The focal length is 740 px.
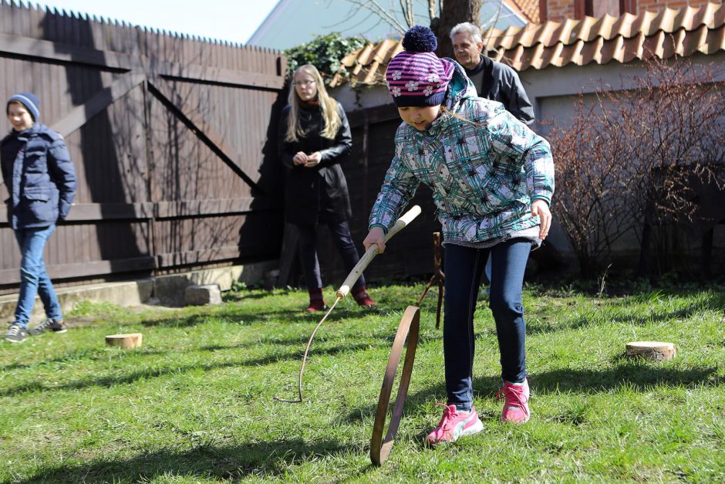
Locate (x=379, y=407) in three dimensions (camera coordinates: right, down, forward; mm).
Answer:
(68, 648, 2893)

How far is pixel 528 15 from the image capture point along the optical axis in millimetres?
16578

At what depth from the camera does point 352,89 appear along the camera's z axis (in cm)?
948

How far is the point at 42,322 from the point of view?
22.1 feet

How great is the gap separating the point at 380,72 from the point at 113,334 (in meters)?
4.82

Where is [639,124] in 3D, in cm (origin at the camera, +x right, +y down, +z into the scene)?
(261, -110, 698)

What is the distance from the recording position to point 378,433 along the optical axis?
2885 millimetres

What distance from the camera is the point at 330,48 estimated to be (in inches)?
394

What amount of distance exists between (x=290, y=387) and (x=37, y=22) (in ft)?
16.7

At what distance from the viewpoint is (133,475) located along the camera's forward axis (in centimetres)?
315

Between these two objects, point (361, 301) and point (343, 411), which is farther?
point (361, 301)

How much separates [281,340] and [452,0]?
13.6ft

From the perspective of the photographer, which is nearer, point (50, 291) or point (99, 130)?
point (50, 291)

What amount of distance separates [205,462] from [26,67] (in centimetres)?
541

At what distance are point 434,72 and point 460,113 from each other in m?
0.22

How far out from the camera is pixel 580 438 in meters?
3.12

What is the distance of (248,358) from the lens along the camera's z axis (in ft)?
16.5

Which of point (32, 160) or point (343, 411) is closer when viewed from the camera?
point (343, 411)

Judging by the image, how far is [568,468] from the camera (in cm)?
286

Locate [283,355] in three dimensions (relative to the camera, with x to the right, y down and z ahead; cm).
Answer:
(-54, 77, 503)

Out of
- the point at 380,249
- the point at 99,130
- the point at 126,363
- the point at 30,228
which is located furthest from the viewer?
the point at 99,130

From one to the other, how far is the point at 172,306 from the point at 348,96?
3.49m

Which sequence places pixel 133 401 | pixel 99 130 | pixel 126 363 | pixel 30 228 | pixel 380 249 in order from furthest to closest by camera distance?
pixel 99 130 → pixel 30 228 → pixel 126 363 → pixel 133 401 → pixel 380 249
